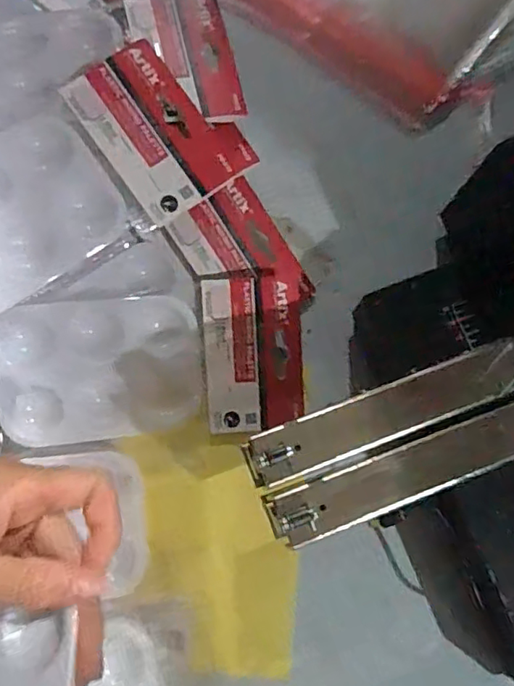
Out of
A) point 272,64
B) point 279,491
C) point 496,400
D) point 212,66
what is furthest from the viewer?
point 272,64

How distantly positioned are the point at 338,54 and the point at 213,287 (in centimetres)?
22.5

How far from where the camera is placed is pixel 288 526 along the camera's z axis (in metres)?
0.250

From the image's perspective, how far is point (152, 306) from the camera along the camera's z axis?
36.0cm

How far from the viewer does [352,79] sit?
1.474 feet

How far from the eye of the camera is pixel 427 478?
270 millimetres

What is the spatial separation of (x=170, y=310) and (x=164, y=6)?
21.4cm

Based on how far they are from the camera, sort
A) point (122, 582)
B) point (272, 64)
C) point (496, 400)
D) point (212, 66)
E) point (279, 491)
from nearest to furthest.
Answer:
point (279, 491), point (496, 400), point (122, 582), point (212, 66), point (272, 64)

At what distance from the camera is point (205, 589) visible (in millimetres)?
352

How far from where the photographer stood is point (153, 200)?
0.346m

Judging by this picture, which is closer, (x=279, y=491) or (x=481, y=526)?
(x=279, y=491)

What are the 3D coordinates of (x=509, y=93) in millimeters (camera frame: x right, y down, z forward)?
(188, -185, 444)

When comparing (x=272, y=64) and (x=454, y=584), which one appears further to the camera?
(x=272, y=64)

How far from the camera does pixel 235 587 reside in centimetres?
35.3

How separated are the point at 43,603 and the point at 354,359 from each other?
0.767ft

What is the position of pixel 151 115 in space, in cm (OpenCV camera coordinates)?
(-6.5, -13.8, 35.2)

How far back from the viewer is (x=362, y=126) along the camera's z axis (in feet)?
1.447

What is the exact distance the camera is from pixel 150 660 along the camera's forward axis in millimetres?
313

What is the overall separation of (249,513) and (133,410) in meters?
0.101

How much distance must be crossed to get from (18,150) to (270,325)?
18.4 cm

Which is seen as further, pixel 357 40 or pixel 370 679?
pixel 357 40

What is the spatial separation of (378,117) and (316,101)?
0.160 ft

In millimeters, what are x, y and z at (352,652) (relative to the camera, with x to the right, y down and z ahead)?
(59, 195, 347)
